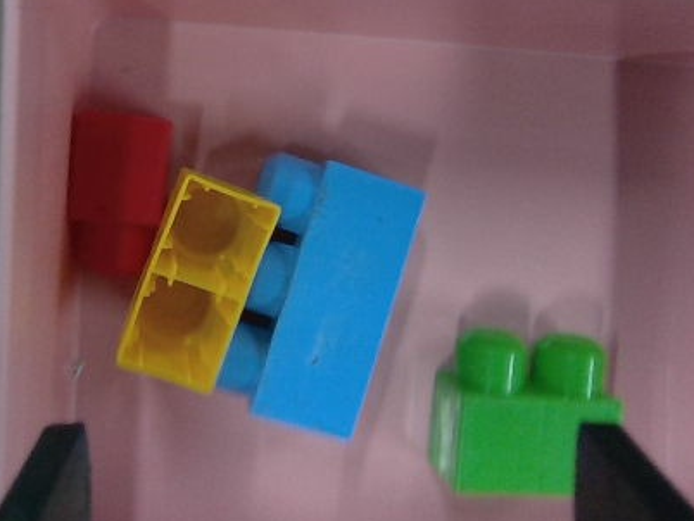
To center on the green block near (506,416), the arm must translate right.
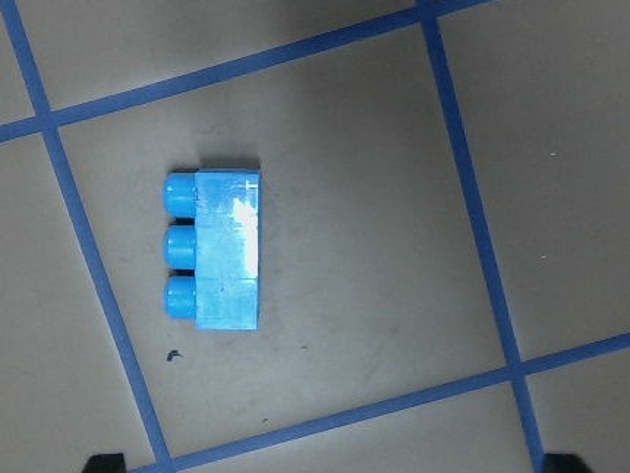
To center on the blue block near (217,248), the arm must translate left.
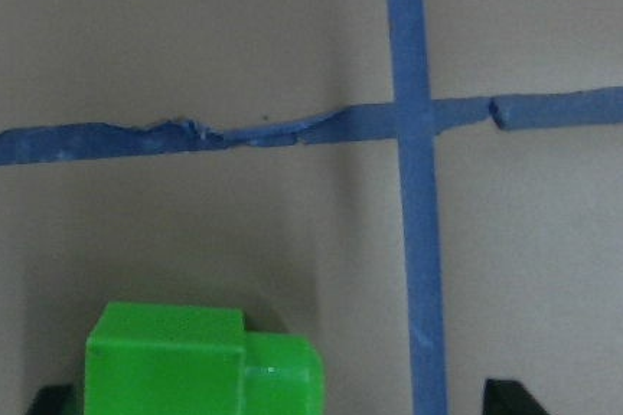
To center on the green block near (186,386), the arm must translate left.
